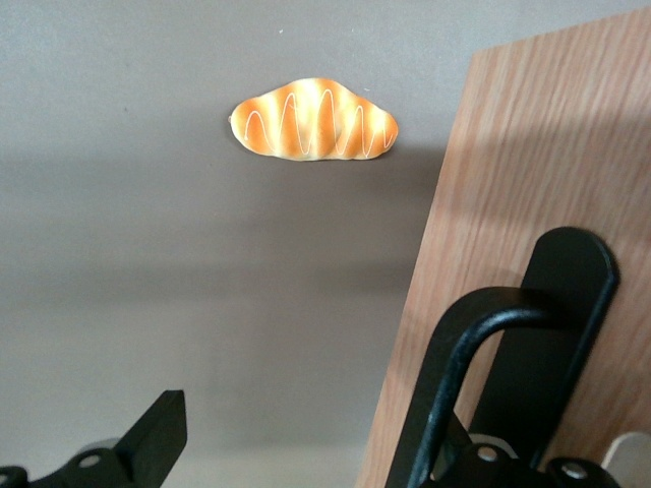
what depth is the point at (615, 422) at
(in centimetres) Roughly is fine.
The point at (615, 422) sits about 11 centimetres away.

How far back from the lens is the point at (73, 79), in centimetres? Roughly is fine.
About 30 centimetres.

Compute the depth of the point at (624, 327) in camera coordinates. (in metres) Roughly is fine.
Around 0.10 metres.

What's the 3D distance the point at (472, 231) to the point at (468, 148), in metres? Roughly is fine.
Estimated: 0.04 metres.

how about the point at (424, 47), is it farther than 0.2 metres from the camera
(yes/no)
yes

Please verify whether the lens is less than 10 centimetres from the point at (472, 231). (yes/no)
no

